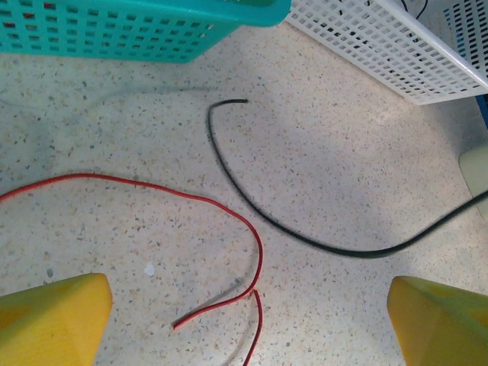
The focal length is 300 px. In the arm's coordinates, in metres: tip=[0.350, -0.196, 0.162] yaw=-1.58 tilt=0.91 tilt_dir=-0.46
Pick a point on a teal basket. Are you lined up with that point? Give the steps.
Teal basket: at (163, 30)
Where the gripper would land if lowered straight down: (149, 283)
Error right in the picture ≈ -0.023 m (measured in the arm's xy plane; from this camera angle, the point appears right of the landing spot)
Error up in the picture ≈ 0.165 m
Picture right, in the arm's axes = (cos(yaw), sin(yaw)) = (cos(-1.58), sin(-1.58)) = (-0.009, -1.000)
Picture up, in the arm's axes = (-sin(yaw), cos(yaw)) = (1.000, -0.009)
Move = error right × picture right + error up × picture up = -0.023 × (-0.009, -1.000) + 0.165 × (1.000, -0.009) = (0.165, 0.022) m
New position = tip + move = (0.350, -0.196) + (0.165, 0.022) = (0.515, -0.174) m
Distance to move = √(0.165² + 0.022²) = 0.166 m
Lined up (within 0.02 m)? 0.166 ≥ 0.02, so no
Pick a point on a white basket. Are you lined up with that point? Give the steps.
White basket: at (410, 55)
Where the gripper would land if lowered straight down: (149, 283)
Error right in the picture ≈ 0.247 m
Error up in the picture ≈ 0.248 m
Picture right, in the arm's axes = (cos(yaw), sin(yaw)) = (cos(-1.58), sin(-1.58)) = (-0.009, -1.000)
Picture up, in the arm's axes = (-sin(yaw), cos(yaw)) = (1.000, -0.009)
Move = error right × picture right + error up × picture up = 0.247 × (-0.009, -1.000) + 0.248 × (1.000, -0.009) = (0.246, -0.249) m
New position = tip + move = (0.350, -0.196) + (0.246, -0.249) = (0.596, -0.445) m
Distance to move = √(0.246² + (-0.249)²) = 0.350 m
Lined up (within 0.02 m)? 0.350 ≥ 0.02, so no
